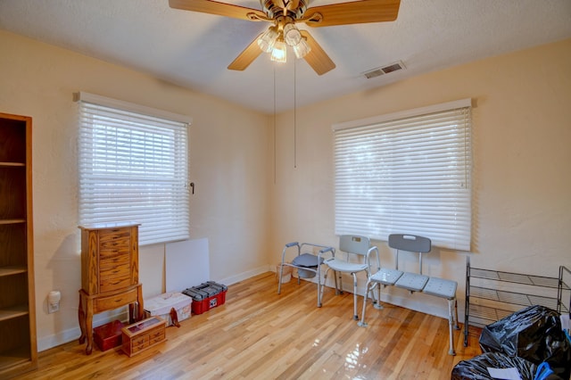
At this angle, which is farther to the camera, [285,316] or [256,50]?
[285,316]

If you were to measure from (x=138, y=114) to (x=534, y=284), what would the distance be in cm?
386

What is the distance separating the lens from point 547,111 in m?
2.10

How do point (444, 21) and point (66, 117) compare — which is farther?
point (66, 117)

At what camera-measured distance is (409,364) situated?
1.88 meters

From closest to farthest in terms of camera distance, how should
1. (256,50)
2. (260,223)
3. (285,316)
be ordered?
(256,50) < (285,316) < (260,223)

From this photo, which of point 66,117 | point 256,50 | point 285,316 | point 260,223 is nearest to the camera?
point 256,50

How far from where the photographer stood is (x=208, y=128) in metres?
3.21

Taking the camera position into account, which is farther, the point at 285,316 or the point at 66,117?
the point at 285,316

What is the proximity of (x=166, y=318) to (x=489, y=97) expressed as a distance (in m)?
3.69

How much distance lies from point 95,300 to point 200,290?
39.3 inches

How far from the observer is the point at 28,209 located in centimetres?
179

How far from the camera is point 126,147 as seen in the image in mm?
2479

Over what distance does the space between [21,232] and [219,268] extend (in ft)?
6.44

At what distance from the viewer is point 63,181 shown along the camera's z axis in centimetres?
214

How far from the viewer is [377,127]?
2.94 metres

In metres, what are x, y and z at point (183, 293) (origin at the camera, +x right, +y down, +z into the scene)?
(-1.13, 1.14, 2.79)

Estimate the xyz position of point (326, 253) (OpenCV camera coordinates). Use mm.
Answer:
(558, 877, 3453)

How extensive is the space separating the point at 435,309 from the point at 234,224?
2.58 meters

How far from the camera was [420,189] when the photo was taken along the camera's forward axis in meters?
2.66

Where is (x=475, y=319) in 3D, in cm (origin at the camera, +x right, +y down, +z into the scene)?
(179, 122, 237)

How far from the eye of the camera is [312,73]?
2.61m

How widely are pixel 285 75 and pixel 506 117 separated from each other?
6.91 feet
